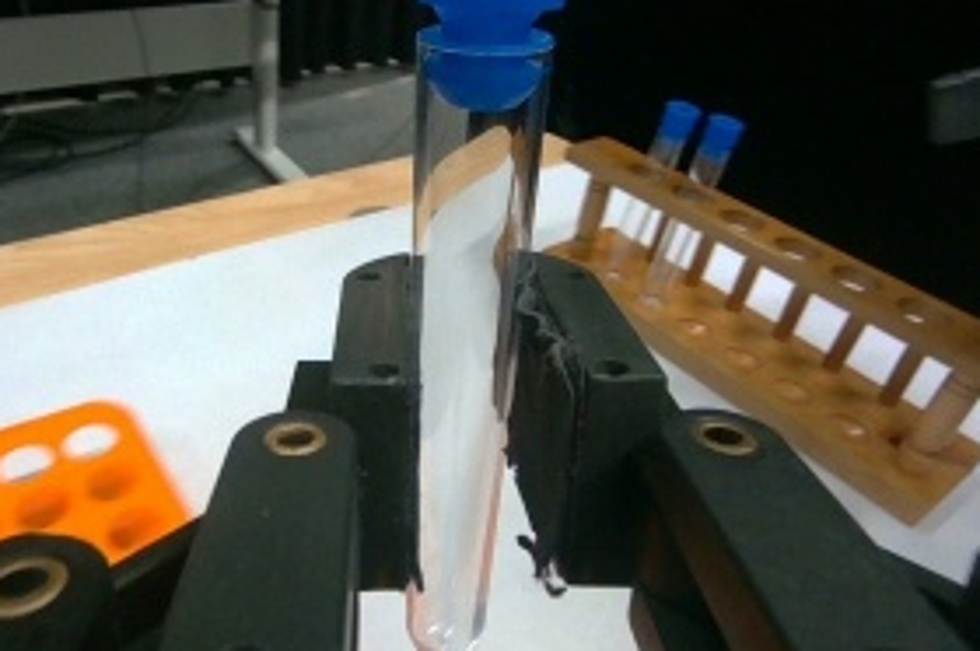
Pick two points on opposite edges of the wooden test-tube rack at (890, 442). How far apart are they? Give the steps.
Actual size ≈ 21.8 cm
Opposite edges: (576, 238), (961, 430)
Size in the image = √((961 - 576)² + (430 - 238)²) = 430 px
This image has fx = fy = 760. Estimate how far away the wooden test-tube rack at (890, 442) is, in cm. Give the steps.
Depth = focal length × actual size / size in the image = 760 × 21.8 / 430 = 38.5 cm
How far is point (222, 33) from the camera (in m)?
1.80
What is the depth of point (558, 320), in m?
0.09
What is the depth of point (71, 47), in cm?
163.3
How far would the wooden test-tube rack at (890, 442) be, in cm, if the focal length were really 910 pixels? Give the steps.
Depth = focal length × actual size / size in the image = 910 × 21.8 / 430 = 46.1 cm
